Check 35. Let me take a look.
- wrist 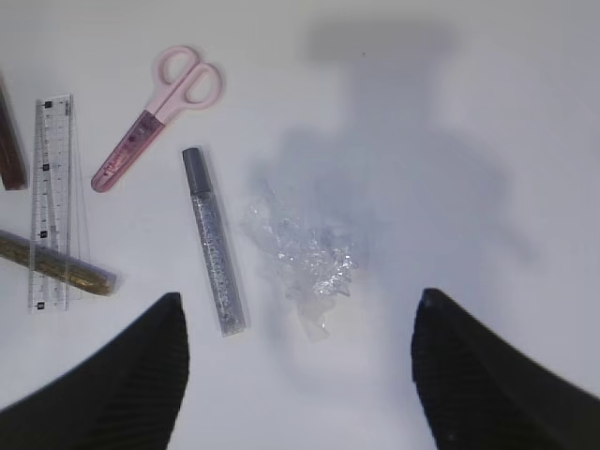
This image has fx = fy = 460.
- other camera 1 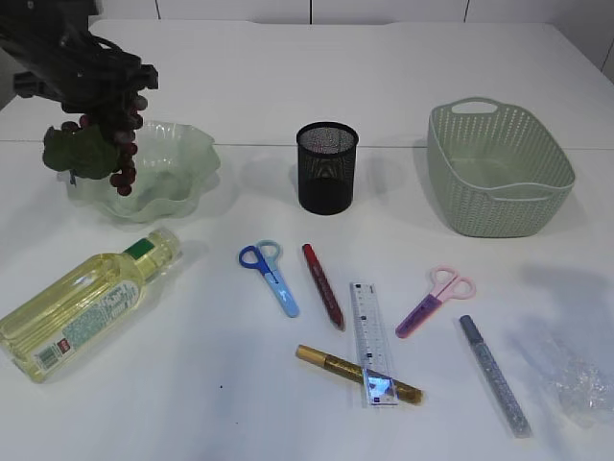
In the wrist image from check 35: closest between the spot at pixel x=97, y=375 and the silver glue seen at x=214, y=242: spot at pixel x=97, y=375
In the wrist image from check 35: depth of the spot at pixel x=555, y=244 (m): 0.285
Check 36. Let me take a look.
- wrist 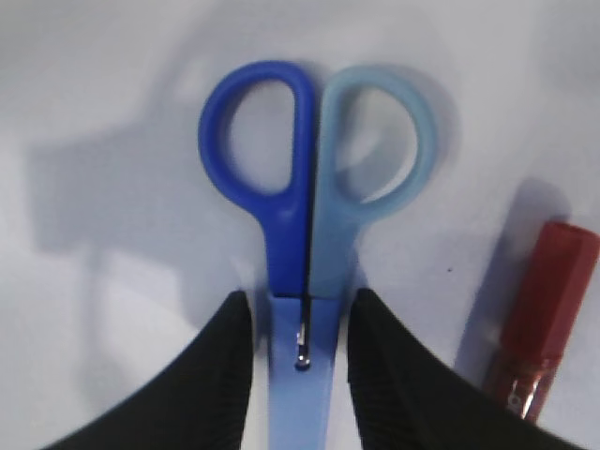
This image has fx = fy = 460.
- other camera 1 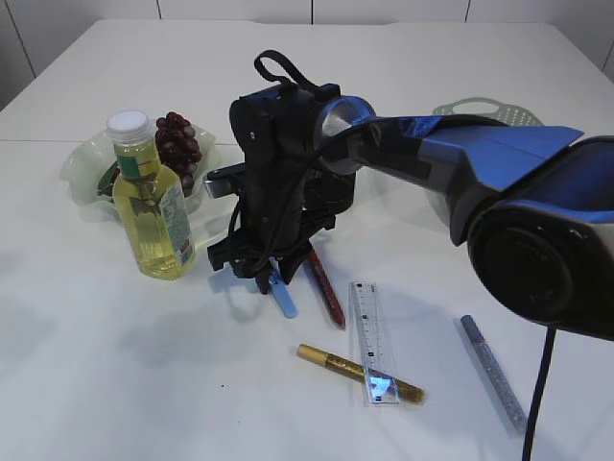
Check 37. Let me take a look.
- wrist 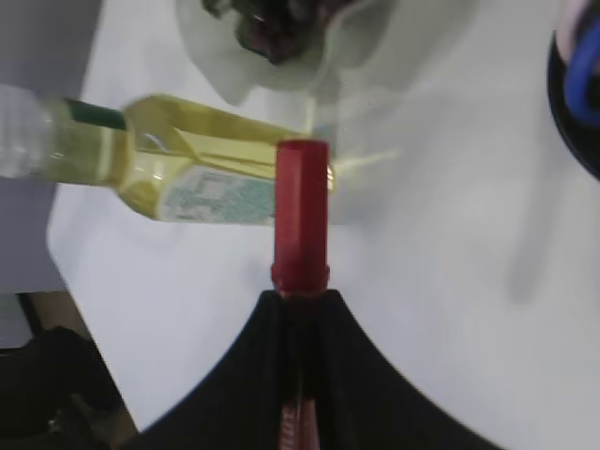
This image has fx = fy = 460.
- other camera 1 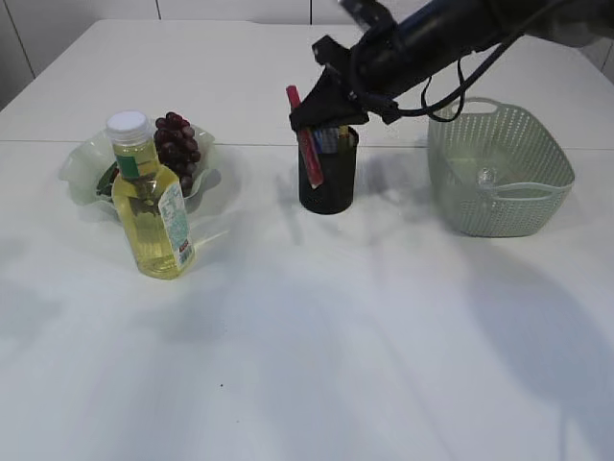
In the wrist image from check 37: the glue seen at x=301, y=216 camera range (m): 0.101
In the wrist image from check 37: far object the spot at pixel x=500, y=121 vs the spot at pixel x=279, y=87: spot at pixel x=279, y=87
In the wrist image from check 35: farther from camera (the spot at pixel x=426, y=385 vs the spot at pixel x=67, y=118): spot at pixel x=67, y=118
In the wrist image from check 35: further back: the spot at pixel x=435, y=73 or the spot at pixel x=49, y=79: spot at pixel x=49, y=79
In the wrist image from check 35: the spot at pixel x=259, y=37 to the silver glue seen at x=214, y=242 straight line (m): 0.150
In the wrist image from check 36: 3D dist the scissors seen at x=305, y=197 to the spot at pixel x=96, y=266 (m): 0.058
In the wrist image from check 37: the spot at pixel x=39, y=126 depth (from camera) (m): 0.204
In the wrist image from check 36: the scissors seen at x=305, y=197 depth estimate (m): 0.105
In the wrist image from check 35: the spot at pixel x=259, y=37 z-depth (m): 0.330
